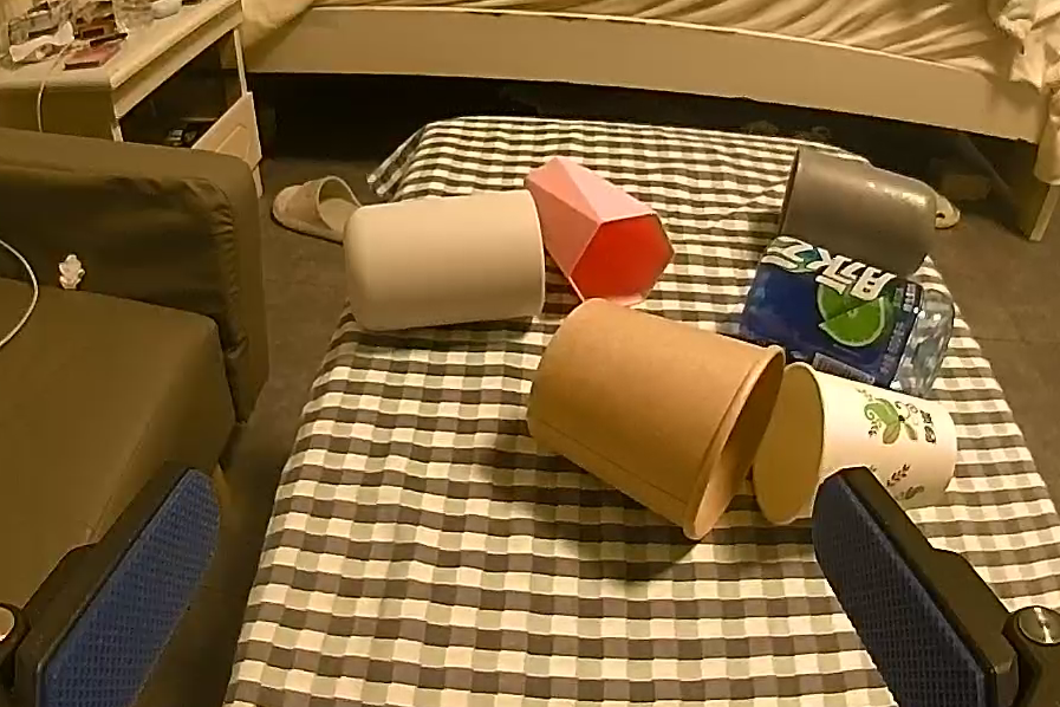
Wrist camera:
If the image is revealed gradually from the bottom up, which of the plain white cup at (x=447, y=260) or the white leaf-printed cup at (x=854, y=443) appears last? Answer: the plain white cup
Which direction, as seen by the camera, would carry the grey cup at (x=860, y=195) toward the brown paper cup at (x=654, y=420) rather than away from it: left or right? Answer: left
